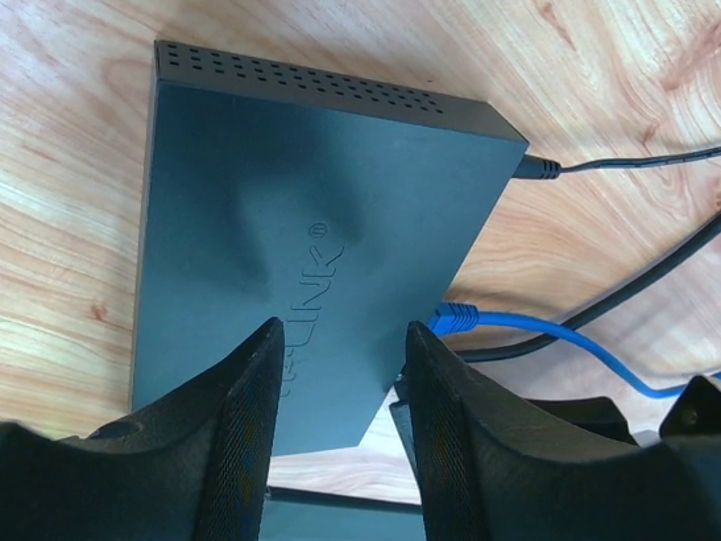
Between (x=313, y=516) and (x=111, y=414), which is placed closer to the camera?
(x=111, y=414)

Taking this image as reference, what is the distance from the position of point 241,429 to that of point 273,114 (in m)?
0.07

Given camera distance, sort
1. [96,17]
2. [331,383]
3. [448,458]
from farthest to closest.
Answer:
[331,383], [96,17], [448,458]

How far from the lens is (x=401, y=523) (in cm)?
39.7

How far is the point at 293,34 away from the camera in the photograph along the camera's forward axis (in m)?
0.13

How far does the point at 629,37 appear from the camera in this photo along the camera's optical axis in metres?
0.16

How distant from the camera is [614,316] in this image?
0.28 m

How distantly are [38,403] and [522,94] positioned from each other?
20.5cm

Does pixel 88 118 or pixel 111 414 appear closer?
pixel 88 118

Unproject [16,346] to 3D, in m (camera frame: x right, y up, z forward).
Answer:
(-0.116, -0.026, 0.169)

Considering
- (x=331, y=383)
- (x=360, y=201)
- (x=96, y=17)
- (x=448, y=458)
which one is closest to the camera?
(x=448, y=458)

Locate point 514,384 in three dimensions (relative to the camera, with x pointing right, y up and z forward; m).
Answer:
(0.089, -0.066, 0.299)

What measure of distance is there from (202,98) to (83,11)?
3.6 centimetres

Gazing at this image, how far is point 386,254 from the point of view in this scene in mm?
156

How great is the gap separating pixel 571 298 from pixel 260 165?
189mm

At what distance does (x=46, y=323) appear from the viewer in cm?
16.6

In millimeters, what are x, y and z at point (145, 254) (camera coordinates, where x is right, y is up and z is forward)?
(-54, 4, 128)

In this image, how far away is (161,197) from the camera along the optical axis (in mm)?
118

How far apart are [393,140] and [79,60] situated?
7.7cm

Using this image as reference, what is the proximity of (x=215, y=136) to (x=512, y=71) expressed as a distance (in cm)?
9.4

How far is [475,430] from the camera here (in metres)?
0.07

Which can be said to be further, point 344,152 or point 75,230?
point 75,230

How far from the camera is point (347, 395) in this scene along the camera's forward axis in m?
0.20
